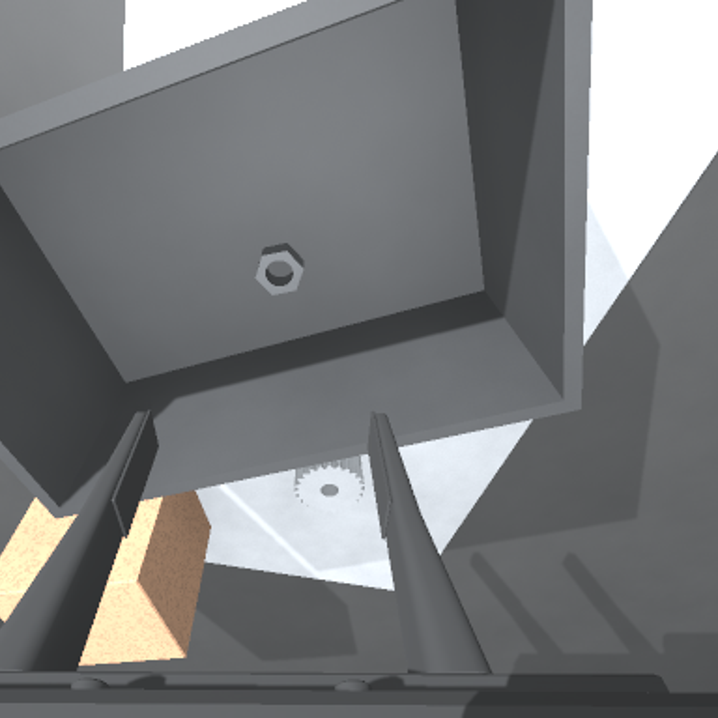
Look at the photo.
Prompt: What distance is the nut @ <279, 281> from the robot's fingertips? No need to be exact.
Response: 108mm

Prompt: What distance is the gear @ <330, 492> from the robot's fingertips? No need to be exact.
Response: 170mm

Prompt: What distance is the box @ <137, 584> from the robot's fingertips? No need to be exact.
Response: 144mm

